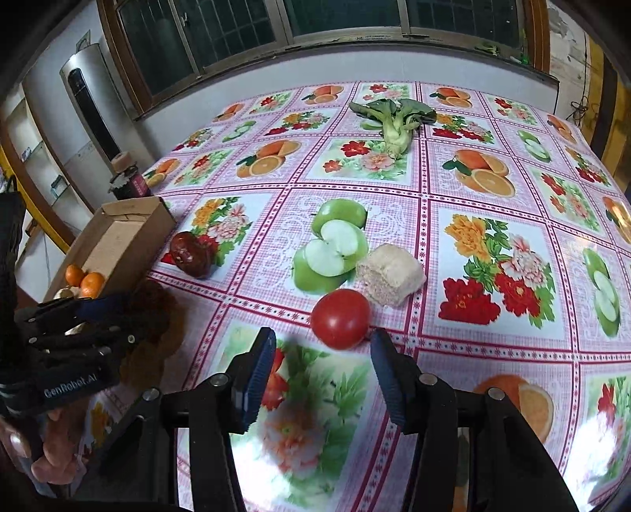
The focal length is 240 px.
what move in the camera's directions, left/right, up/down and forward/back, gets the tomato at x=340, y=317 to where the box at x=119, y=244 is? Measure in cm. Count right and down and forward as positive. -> (-28.0, -5.8, 12.6)
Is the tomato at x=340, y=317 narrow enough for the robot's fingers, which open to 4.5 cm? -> Yes
